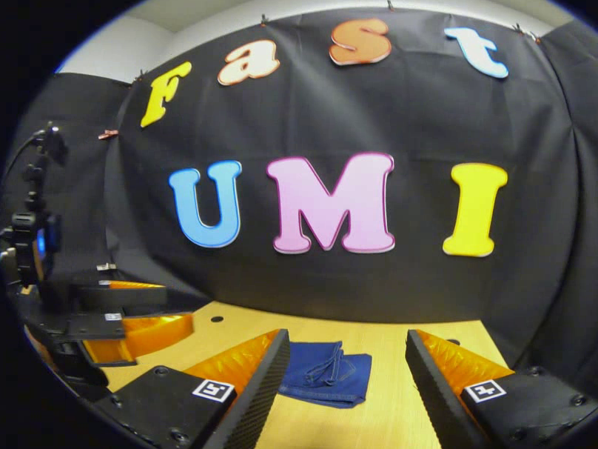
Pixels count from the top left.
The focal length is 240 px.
In this picture, how far from the camera is the jeans at (326,373)?
A. 91.8cm
B. 11.8cm
C. 46.4cm
D. 23.4cm
C

Okay, how far behind the spot at pixel (273,137) does the spot at pixel (263,291) sit?
A. 40.0cm
B. 9.6cm
C. 15.4cm
D. 24.8cm
C

am i right that the spot at pixel (385,341) is further from camera than the spot at pixel (186,195)
A. No
B. Yes
A

